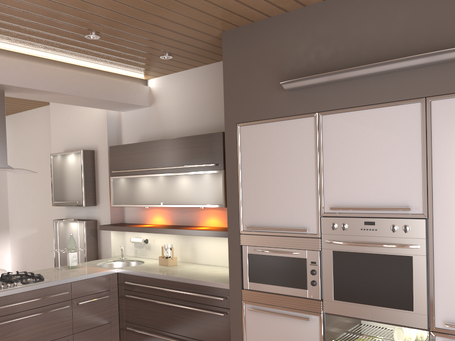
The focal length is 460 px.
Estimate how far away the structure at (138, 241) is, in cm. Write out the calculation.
Edge pixels: (130, 239), (148, 241)
Actual span ≈ 18.8 cm
Apparent span = √((148 - 130)² + (241 - 239)²) = 18 px
Distance = focal length · actual span / apparent span = 460 · 18.8 / 18 = 480.4 cm
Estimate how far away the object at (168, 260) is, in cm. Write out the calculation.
Edge pixels: (163, 246), (163, 265)
Actual span ≈ 18.3 cm
Apparent span = 265 - 246 = 19 px
Distance = focal length · actual span / apparent span = 460 · 18.3 / 19 = 443.1 cm
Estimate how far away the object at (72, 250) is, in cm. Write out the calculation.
Edge pixels: (71, 233), (71, 268)
Actual span ≈ 32.3 cm
Apparent span = 268 - 233 = 35 px
Distance = focal length · actual span / apparent span = 460 · 32.3 / 35 = 424.5 cm
